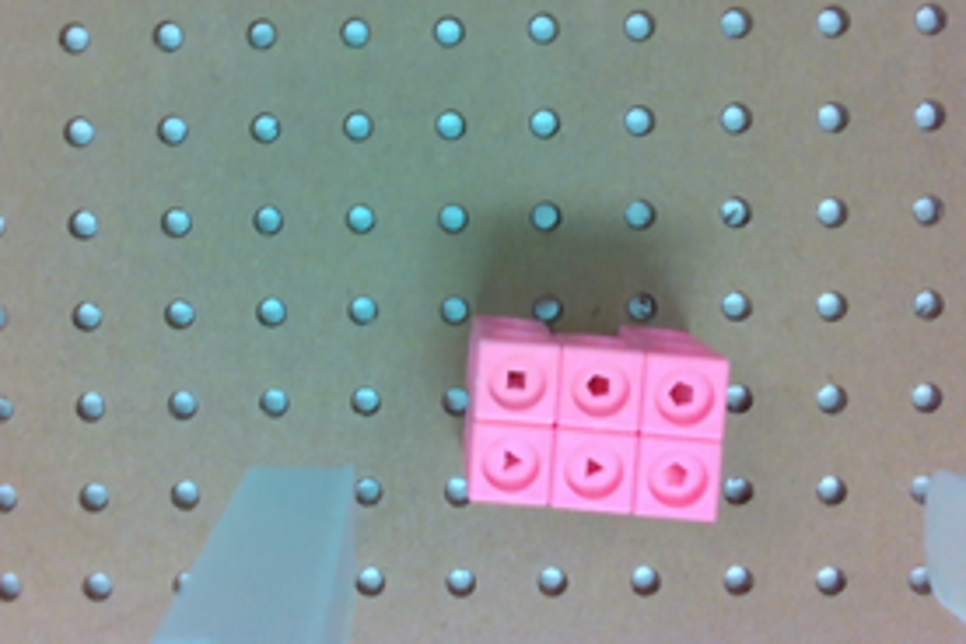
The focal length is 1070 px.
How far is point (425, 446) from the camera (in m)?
0.295
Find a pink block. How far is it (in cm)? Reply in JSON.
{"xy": [680, 470], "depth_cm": 25.9}
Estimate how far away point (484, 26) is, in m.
0.286
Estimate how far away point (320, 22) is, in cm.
28.8
